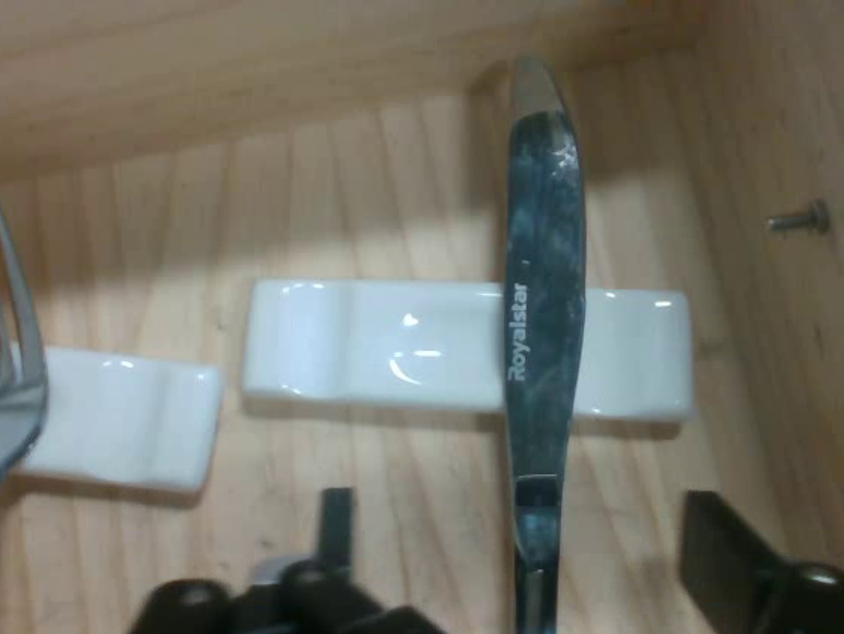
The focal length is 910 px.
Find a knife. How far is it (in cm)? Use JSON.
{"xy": [545, 289], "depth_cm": 22.4}
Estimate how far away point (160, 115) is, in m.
0.23
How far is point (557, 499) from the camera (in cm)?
21.8
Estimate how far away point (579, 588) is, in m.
0.22
